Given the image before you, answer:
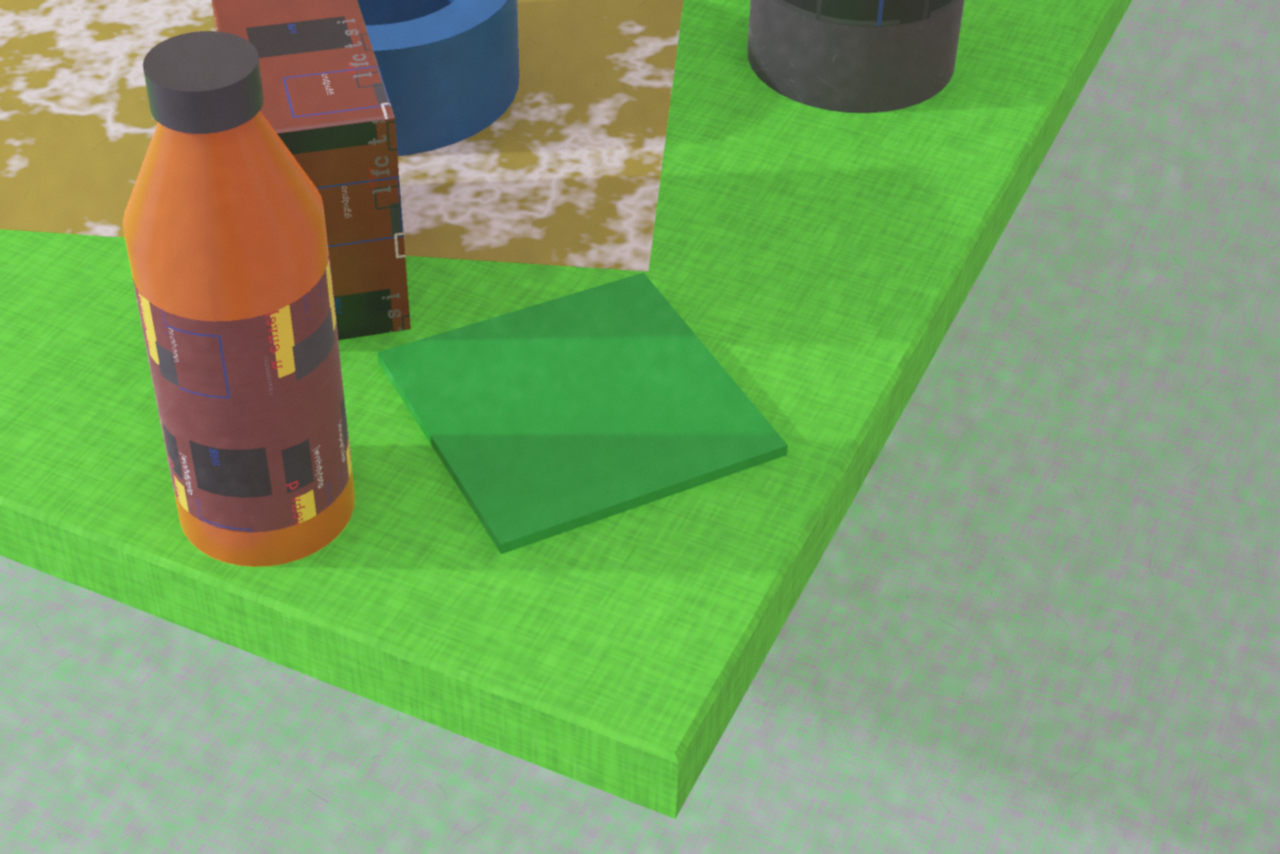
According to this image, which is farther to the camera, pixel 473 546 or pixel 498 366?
pixel 498 366

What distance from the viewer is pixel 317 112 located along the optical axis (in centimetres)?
63.1

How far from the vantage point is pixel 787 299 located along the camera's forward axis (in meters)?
0.708

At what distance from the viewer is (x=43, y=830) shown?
1.264 m

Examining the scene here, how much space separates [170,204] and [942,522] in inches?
40.76

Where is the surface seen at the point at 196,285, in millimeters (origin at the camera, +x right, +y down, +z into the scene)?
(-120, -38, 532)

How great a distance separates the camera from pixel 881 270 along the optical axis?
0.722m

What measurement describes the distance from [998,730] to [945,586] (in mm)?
136

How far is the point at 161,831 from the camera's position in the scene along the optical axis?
4.150 feet

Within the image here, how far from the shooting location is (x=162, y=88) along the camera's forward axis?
50.7 centimetres

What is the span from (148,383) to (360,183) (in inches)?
4.02

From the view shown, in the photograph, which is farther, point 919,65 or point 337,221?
point 919,65

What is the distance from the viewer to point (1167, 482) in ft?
5.008

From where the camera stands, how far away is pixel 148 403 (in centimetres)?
66.0

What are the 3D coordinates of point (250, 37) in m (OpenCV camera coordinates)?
(-0.132, -0.132, 0.665)

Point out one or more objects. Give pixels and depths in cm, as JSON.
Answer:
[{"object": "tile", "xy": [577, 410], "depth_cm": 65.4}]

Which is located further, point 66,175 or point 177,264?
point 66,175

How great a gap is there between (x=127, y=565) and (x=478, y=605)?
11.4 centimetres
